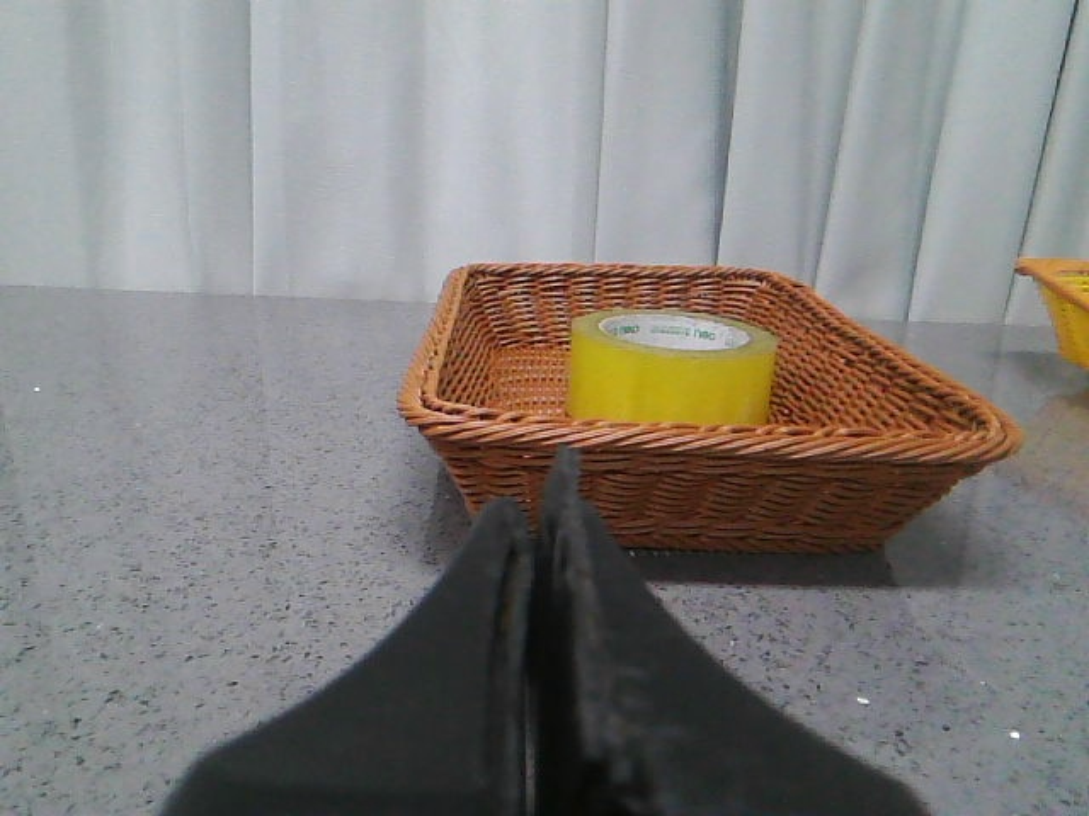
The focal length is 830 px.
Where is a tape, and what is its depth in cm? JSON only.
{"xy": [644, 366], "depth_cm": 41.0}
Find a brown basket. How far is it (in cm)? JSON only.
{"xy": [872, 434], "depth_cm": 30.7}
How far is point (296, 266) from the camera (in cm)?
78.6
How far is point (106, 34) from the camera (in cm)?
71.6
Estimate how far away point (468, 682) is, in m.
0.068
